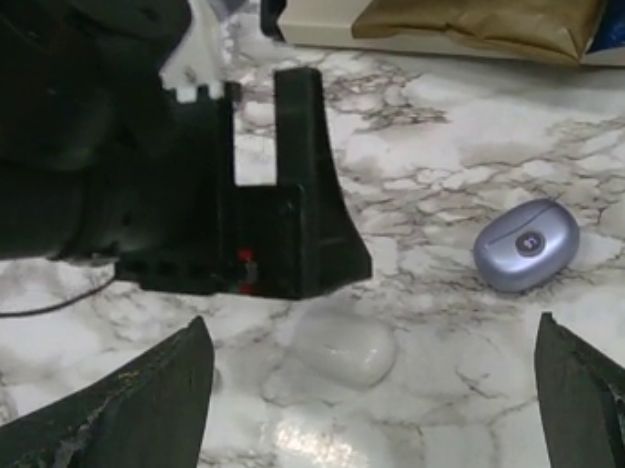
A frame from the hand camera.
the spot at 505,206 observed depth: 451 mm.
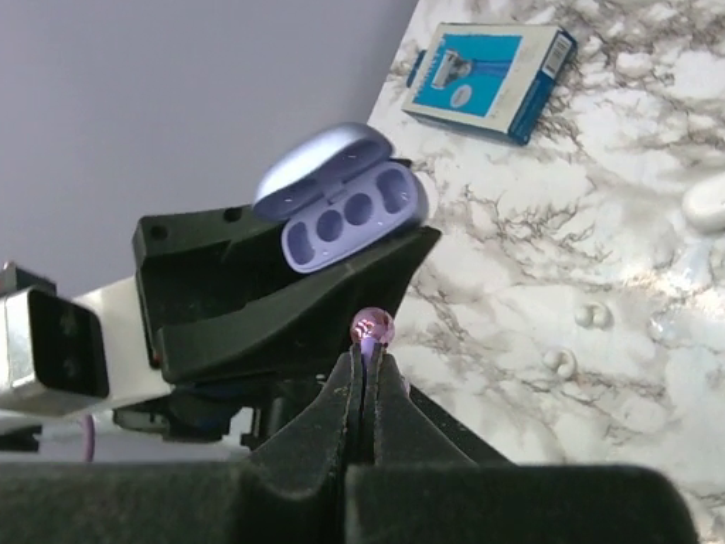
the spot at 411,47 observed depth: 770 mm.
